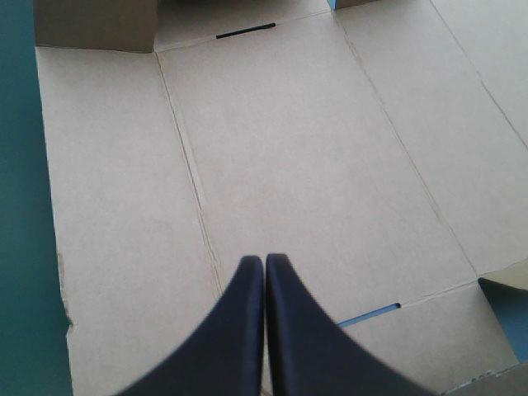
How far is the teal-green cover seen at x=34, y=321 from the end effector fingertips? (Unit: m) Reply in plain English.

From the fingertips, the distance to the teal-green cover comes to 0.241 meters.

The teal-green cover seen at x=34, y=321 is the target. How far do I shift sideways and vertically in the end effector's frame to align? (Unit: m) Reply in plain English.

Aligning the claw with the teal-green cover seen at x=34, y=321 in the tool frame takes 0.158 meters left and 0.124 meters down.

